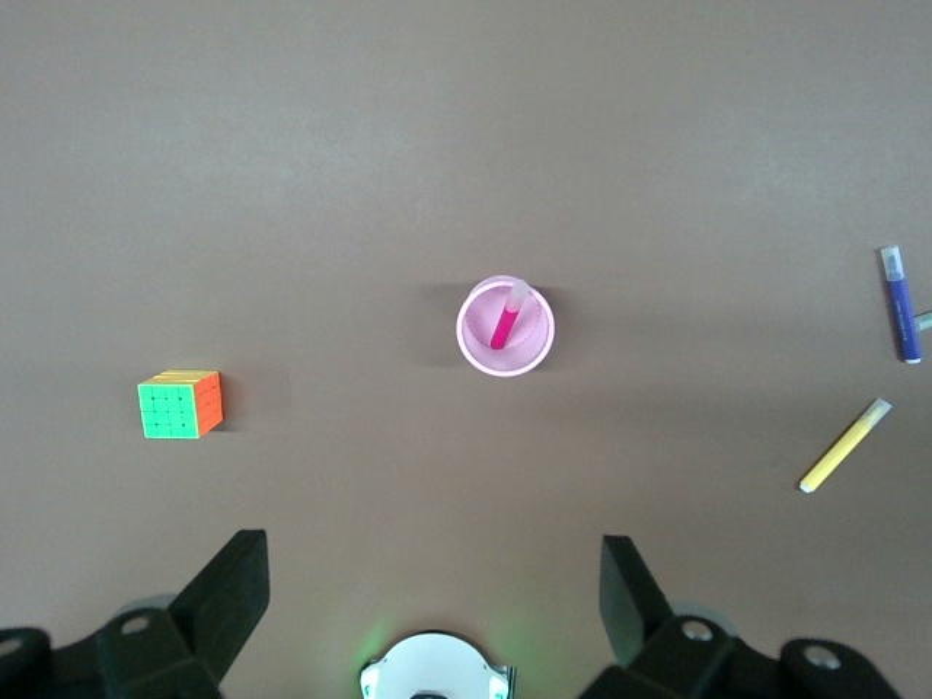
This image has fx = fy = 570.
Prompt: Tell me how to nudge the arm so it's aiming right at the pink marker at [504, 316].
Response: 4.3 cm to the right, then 6.6 cm up

Prompt: I need the approach-axis distance from the fingertips to the pink marker at [504, 316].
Response: 38.7 cm

